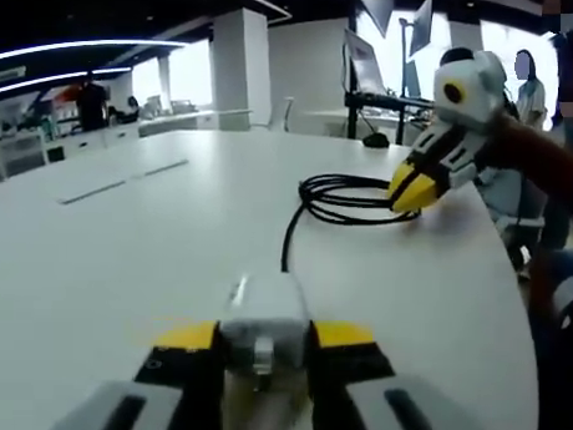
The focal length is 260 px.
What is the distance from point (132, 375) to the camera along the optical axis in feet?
0.340

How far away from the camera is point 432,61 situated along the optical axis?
3.378m

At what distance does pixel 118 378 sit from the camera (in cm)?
9.9

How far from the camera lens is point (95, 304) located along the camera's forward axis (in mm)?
146

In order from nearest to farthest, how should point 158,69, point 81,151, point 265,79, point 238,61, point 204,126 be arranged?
point 81,151, point 204,126, point 238,61, point 265,79, point 158,69

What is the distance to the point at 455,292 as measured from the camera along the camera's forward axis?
166mm

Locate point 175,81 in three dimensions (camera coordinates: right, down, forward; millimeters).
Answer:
(-2630, -3207, 5346)

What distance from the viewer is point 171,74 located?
5307mm

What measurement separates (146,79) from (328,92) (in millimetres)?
4691

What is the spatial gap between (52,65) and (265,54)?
498.5 cm

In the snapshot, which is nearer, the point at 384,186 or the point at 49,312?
the point at 49,312

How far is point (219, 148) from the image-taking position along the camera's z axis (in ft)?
2.175

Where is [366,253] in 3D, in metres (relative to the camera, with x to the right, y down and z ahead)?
(0.071, 0.034, 0.222)

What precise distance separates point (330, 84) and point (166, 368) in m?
5.062

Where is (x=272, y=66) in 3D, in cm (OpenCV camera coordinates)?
(-23.2, -297.1, 470.6)

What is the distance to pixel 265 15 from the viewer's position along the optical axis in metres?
3.935

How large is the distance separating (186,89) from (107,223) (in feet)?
20.291

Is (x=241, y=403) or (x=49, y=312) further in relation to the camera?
(x=49, y=312)

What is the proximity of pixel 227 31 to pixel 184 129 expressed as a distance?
223.4 cm

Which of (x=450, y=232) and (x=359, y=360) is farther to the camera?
(x=450, y=232)

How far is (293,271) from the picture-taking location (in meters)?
0.201

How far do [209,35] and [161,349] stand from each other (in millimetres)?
6225

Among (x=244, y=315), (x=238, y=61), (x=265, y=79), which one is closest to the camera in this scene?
(x=244, y=315)
